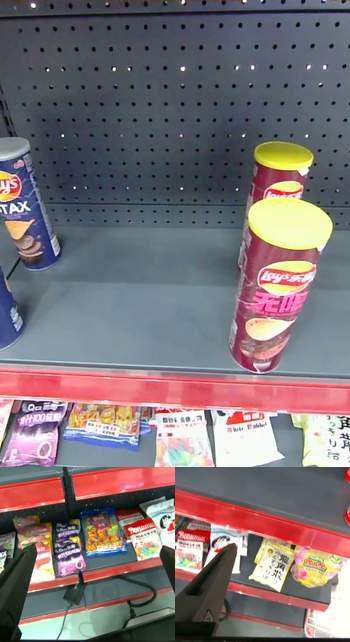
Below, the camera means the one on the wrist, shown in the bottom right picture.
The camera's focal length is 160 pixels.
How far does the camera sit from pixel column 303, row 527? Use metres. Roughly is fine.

Close to 0.26 metres.

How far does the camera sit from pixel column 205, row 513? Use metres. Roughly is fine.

Close to 0.28 metres.

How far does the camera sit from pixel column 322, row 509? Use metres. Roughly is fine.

Close to 0.27 metres.

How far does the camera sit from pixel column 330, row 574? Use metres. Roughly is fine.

Close to 0.53 metres.

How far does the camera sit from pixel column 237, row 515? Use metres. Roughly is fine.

Close to 0.27 metres.

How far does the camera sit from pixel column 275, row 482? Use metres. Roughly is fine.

Close to 0.30 metres.

